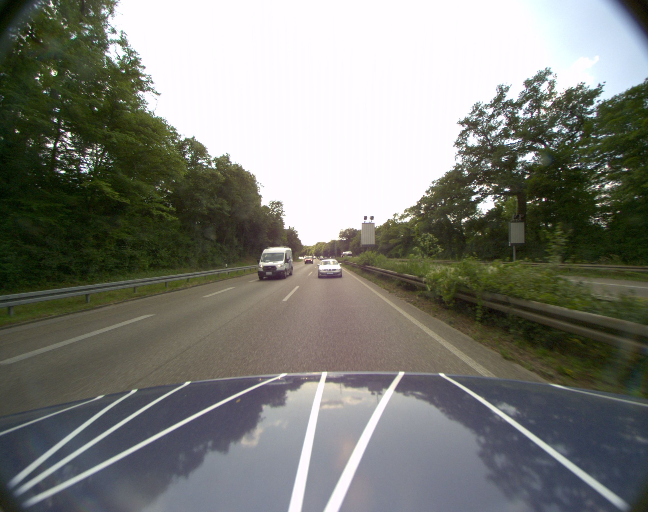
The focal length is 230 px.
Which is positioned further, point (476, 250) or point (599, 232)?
point (476, 250)

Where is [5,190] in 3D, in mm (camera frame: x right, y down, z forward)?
(-11719, -2499, 8335)

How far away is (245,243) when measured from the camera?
38873mm

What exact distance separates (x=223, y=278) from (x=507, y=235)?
29.9 meters

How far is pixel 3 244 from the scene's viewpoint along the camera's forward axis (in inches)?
329

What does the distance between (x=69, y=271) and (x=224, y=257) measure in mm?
16279

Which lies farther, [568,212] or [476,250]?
[476,250]

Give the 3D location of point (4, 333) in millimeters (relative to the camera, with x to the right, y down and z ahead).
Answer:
(-8141, 1907, 5767)

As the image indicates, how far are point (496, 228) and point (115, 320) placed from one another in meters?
34.3

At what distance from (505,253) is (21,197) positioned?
35407 mm

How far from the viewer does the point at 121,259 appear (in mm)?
13343

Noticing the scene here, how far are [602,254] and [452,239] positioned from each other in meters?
21.0

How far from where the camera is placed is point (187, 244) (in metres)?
19.6

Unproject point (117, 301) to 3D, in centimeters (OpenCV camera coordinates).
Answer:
(-835, 173, 915)

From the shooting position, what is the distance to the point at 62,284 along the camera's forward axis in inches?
402

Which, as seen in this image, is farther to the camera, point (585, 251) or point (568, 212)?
point (568, 212)

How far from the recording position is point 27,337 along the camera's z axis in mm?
5539

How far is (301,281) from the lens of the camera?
50.7ft

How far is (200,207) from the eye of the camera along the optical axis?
69.2ft

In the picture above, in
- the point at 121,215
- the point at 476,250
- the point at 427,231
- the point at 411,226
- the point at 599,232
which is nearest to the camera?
the point at 121,215

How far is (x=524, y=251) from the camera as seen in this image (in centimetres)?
2342

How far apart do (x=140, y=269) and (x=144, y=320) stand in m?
10.8

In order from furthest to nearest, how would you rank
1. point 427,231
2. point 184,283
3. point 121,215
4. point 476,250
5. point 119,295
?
point 427,231
point 476,250
point 184,283
point 121,215
point 119,295
